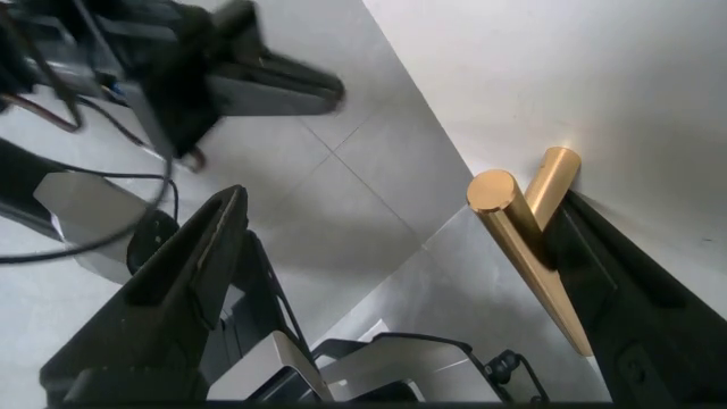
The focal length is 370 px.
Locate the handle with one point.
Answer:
(528, 243)

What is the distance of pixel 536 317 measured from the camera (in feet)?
2.332

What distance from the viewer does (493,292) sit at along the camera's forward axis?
2.575 feet
